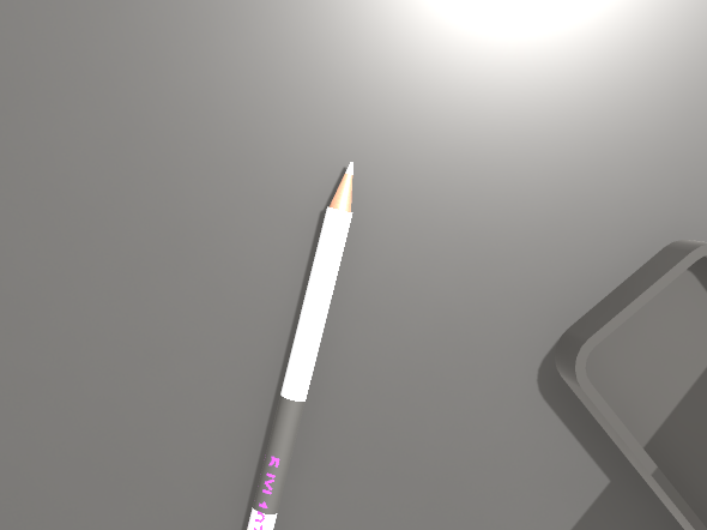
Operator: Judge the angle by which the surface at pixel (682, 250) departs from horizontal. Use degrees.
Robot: 89 degrees
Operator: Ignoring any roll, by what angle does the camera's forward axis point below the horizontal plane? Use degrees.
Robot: 80 degrees
